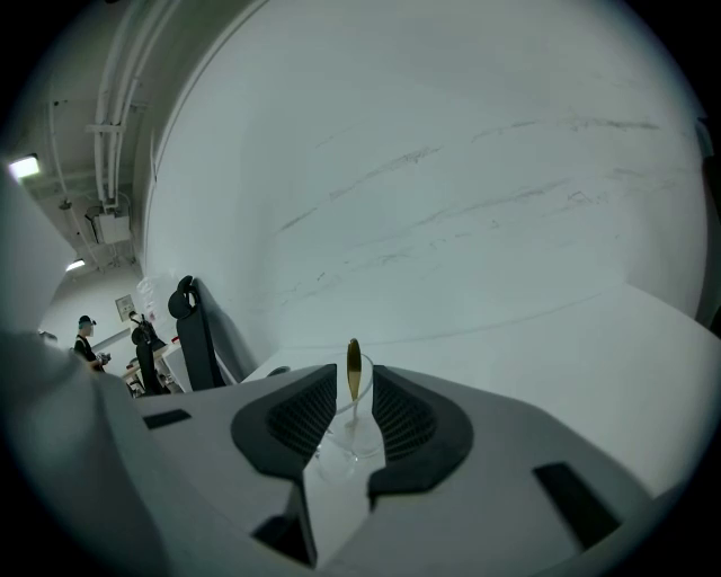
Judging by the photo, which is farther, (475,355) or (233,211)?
(233,211)

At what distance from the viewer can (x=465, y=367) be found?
0.667 feet

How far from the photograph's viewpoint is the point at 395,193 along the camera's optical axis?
253 mm

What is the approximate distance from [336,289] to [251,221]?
0.959 ft

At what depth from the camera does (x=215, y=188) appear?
16.17 inches

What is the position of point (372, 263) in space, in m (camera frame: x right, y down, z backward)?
(0.022, -0.039, -0.305)

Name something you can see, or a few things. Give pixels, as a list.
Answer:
- spoon (354,358)

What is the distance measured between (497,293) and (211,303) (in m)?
1.00

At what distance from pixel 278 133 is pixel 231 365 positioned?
1.09 m

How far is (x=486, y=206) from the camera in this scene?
210 millimetres

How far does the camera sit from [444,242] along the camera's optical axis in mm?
250

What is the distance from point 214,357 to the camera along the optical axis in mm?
548

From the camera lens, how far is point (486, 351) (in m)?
0.21

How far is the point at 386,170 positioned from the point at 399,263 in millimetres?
156

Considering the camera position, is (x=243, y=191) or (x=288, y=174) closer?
(x=288, y=174)

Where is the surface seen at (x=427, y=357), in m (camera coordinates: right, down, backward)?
(0.111, 0.121, -0.257)

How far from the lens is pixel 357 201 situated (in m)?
0.28

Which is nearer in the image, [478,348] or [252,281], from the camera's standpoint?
[478,348]
